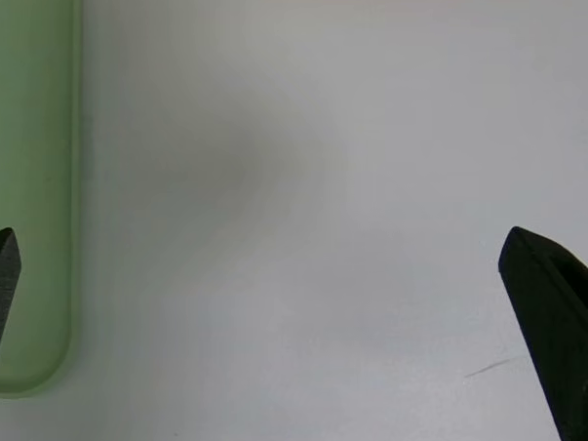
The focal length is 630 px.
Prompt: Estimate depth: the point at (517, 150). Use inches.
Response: About 12.5 inches

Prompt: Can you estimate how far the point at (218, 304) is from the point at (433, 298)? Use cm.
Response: About 10.3 centimeters

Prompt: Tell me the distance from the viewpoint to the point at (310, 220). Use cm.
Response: About 31.2 centimeters

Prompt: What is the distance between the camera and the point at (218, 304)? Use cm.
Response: About 30.8 centimeters

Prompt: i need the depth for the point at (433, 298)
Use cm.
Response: About 31.2 centimeters

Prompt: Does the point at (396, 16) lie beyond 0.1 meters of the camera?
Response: Yes

